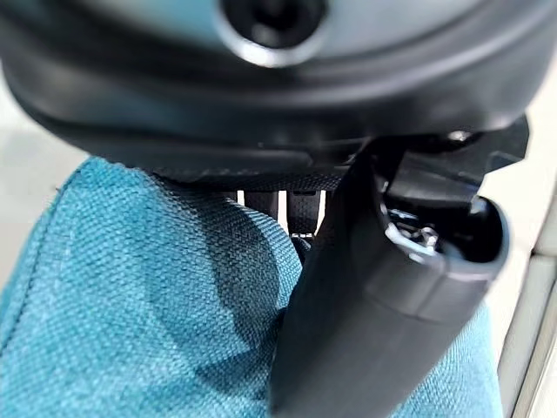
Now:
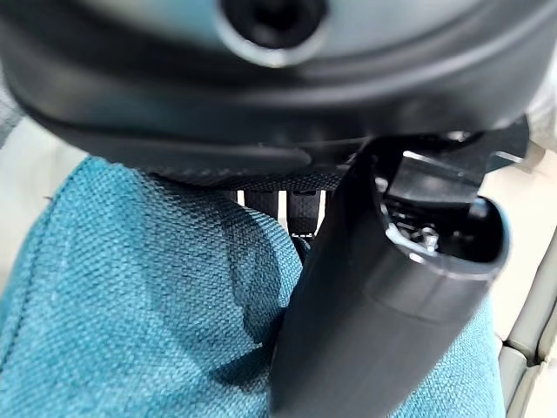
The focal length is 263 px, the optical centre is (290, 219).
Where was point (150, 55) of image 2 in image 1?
on the gripper
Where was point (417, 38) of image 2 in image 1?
on the gripper
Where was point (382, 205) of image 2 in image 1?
on the gripper
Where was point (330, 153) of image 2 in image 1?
on the gripper
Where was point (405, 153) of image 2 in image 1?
moved
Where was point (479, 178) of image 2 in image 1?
on the gripper
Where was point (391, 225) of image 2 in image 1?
on the gripper
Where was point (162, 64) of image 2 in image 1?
on the gripper
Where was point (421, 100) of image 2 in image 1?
on the gripper
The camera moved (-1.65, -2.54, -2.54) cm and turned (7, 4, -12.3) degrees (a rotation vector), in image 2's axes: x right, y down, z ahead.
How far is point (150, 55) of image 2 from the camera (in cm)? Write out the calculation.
In image 1: it moves with the camera, so can't triangulate
Depth ≈ 4.8 cm
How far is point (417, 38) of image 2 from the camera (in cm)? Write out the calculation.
In image 1: it moves with the camera, so can't triangulate
Depth ≈ 4.7 cm
